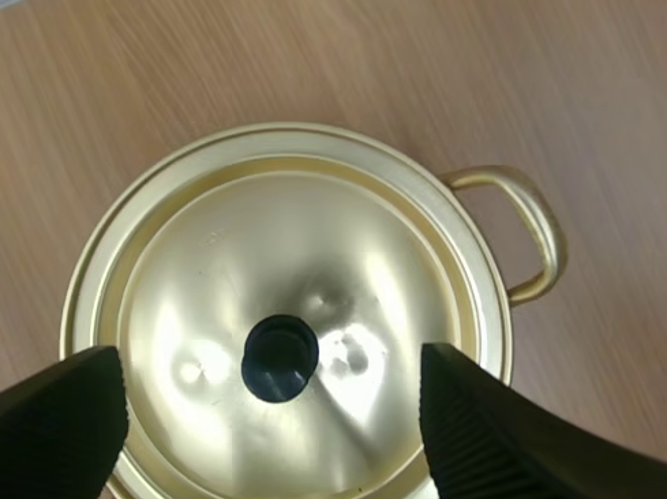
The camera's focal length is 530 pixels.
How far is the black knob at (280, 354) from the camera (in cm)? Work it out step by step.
Real size ≈ 3.0 cm
Opposite edges: (280, 315), (280, 402)
Size in pixels = 402 - 315 = 87 px
Distance from the camera = focal length × real size / size in pixels = 530 × 3.0 / 87 = 18.3 cm
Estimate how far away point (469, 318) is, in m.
0.199
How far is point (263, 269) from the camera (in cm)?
19.4
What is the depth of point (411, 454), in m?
0.199
